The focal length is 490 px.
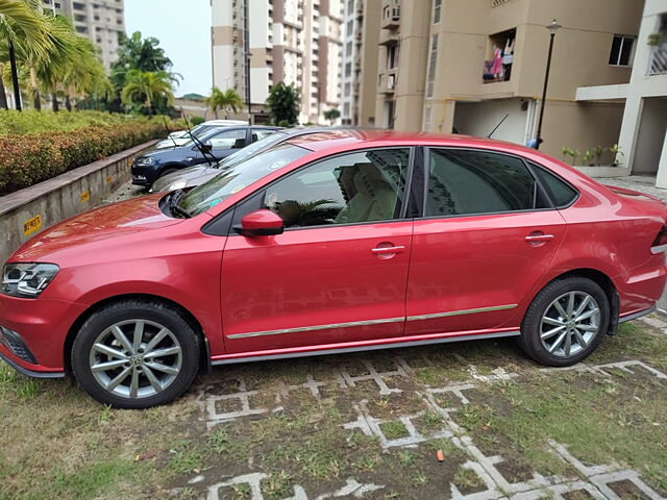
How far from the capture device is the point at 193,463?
8.16 ft

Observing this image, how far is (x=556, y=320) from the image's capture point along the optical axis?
3471 millimetres

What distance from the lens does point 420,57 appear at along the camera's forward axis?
28.8m

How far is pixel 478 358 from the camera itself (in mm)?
3674

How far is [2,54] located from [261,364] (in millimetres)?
12941

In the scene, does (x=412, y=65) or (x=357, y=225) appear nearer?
(x=357, y=225)

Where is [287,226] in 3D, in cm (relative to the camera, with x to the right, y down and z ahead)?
(-28, -14, 294)

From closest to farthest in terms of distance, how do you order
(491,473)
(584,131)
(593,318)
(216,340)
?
(491,473)
(216,340)
(593,318)
(584,131)

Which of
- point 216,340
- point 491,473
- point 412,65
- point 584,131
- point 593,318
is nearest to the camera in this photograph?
point 491,473

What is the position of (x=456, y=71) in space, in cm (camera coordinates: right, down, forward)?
(649, -940, 2578)

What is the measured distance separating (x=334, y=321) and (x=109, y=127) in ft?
39.3

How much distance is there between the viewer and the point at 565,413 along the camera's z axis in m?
3.00

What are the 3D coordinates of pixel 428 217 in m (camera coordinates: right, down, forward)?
(0.61, -0.21, 3.14)

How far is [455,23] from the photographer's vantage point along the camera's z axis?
25219 mm

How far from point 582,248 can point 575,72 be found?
73.3 ft

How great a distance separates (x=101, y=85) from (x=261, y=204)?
24.0m

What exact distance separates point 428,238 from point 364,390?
1.07m

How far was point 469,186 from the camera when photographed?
3295mm

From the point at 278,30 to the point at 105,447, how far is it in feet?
66.2

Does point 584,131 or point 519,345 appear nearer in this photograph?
point 519,345

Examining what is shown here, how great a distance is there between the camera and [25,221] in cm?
511

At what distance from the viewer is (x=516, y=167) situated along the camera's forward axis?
11.2ft

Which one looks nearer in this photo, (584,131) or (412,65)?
(584,131)
